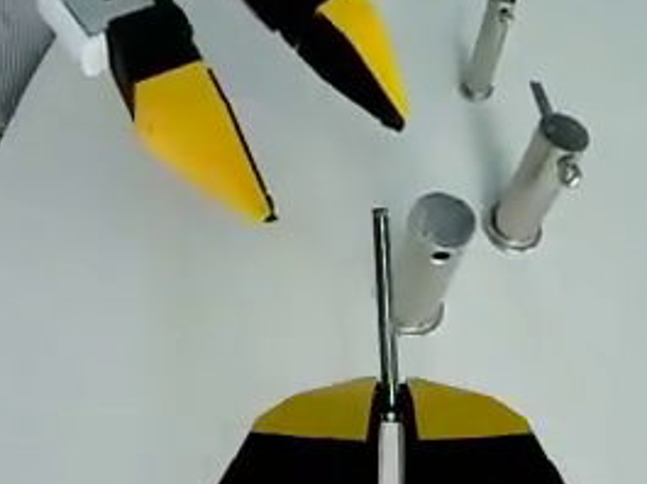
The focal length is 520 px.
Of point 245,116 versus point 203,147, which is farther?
point 245,116

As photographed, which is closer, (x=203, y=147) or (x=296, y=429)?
(x=296, y=429)

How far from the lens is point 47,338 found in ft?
0.615

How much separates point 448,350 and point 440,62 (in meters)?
0.171

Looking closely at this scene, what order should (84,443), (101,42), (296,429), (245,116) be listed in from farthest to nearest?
(245,116) → (84,443) → (101,42) → (296,429)

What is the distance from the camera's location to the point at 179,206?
223 millimetres

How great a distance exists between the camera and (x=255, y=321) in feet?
0.644

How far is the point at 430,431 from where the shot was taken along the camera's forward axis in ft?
0.300

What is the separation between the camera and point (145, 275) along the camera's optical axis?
20.5 cm

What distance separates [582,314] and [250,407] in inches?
5.40

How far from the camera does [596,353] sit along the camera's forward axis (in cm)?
18.7

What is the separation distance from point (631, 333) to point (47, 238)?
258 millimetres

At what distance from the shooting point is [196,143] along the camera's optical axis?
12.9cm

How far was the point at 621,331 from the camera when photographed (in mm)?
191

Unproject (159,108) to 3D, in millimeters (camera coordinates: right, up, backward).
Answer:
(-43, 33, -125)

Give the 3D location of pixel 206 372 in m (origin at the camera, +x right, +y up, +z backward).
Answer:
(-0.043, -0.049, -0.185)

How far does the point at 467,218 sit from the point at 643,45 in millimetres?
276

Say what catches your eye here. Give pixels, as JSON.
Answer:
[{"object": "cotter pin", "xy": [382, 304]}]
